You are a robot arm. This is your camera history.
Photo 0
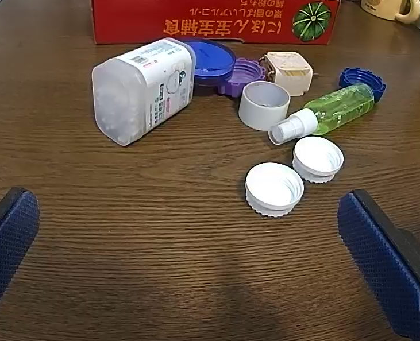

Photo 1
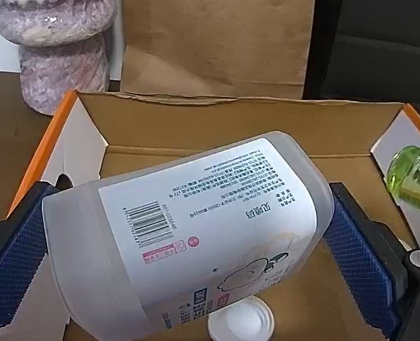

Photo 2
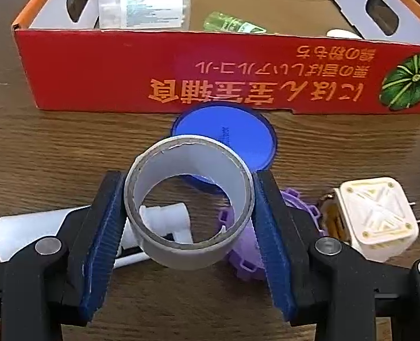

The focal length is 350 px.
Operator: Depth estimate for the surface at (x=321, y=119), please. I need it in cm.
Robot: 25.6 centimeters
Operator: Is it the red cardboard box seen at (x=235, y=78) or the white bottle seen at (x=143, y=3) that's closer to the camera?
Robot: the red cardboard box
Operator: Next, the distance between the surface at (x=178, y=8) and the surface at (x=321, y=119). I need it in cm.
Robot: 15.4 centimeters
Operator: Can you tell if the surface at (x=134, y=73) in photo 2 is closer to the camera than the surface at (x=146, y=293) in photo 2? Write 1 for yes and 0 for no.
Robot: 0
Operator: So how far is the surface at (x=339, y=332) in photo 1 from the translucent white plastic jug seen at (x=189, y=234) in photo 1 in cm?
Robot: 19.4 centimeters
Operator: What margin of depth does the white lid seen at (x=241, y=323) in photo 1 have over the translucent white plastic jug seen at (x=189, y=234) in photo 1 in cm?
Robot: 12.1 centimeters
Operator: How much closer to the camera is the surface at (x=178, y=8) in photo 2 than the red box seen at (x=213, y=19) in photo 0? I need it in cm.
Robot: 11.6 centimeters
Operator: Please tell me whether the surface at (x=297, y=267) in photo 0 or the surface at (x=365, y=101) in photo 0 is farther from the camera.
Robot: the surface at (x=365, y=101) in photo 0
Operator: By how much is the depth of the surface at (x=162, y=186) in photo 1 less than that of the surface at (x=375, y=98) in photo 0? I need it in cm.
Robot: 25.4 centimeters
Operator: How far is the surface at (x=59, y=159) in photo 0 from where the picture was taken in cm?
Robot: 25.9 centimeters
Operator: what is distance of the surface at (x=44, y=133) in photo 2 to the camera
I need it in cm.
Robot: 22.5 centimeters
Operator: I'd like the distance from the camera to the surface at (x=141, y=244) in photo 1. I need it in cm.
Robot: 8.6 centimeters
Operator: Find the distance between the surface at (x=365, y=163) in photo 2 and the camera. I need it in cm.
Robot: 23.2 centimeters
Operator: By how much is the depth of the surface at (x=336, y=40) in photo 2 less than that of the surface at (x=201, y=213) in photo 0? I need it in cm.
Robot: 4.0 centimeters
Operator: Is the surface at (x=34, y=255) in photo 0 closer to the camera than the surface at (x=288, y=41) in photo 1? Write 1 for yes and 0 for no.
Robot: 1
